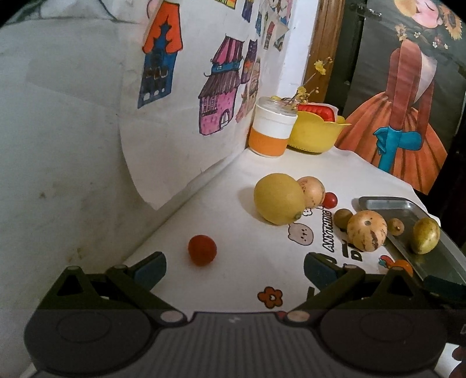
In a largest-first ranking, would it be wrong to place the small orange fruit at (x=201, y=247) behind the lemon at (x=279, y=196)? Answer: no
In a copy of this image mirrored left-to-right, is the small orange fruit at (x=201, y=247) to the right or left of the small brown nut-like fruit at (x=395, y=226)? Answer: right
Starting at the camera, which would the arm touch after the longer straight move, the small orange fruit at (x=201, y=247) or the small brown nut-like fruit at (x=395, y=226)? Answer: the small brown nut-like fruit
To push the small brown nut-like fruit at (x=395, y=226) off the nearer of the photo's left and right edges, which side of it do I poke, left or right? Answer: left
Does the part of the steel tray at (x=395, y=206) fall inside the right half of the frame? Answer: yes
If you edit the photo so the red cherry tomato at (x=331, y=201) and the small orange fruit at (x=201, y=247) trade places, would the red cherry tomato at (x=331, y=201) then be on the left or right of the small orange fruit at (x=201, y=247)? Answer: left
